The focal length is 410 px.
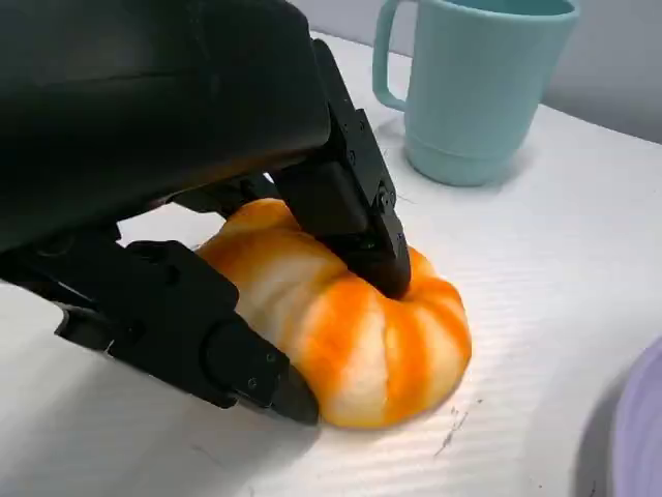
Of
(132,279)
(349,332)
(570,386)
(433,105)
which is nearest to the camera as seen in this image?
(132,279)

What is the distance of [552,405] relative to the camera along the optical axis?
0.151m

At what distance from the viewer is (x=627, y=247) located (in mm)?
218

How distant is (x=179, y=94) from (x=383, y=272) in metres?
0.090

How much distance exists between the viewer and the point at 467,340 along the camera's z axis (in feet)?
0.479

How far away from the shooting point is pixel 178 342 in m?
0.083

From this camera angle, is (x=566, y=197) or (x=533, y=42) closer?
(x=533, y=42)

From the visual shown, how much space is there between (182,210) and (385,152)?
13.9 cm

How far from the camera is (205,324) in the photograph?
0.088 metres

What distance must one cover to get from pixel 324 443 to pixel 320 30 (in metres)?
0.463

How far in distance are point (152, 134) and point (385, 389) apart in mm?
100

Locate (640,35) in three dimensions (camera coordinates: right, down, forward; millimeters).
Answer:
(229, -162, 304)

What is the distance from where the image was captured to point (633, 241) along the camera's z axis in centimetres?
22.1

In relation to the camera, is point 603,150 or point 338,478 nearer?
point 338,478

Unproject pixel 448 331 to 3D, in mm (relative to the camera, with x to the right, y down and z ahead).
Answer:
(39, 28, 141)

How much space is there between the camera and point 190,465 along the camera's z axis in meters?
0.132

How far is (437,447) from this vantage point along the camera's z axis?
13.9 centimetres

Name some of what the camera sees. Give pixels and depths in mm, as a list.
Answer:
- orange-and-cream striped bread (362, 331): 126 mm
